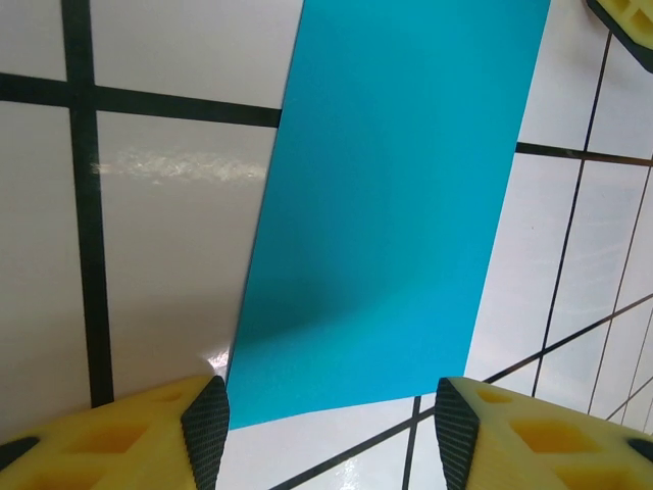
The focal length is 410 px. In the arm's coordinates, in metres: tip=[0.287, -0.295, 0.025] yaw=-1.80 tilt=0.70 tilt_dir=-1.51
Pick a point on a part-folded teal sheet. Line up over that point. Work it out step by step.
Part-folded teal sheet: pixel (406, 92)
Going straight down, the gripper lands at: (292, 365)
Offset right in the image ≈ 0.037 m
Offset up in the image ≈ 0.069 m
Image right, in the arm's axes = (cos(yaw), sin(yaw)) = (cos(-1.80), sin(-1.80)) = (-0.227, -0.974)
Image up, in the arm's axes = (-sin(yaw), cos(yaw)) = (0.974, -0.227)
Move = offset right × image right + offset up × image up = 0.037 × (-0.227, -0.974) + 0.069 × (0.974, -0.227) = (0.059, -0.052) m
New position = tip + move = (0.287, -0.295) + (0.059, -0.052) = (0.346, -0.347) m
Distance to move = √(0.059² + (-0.052)²) = 0.079 m
Lined up before moving (within 0.02 m)? 0.079 ≥ 0.02, so no
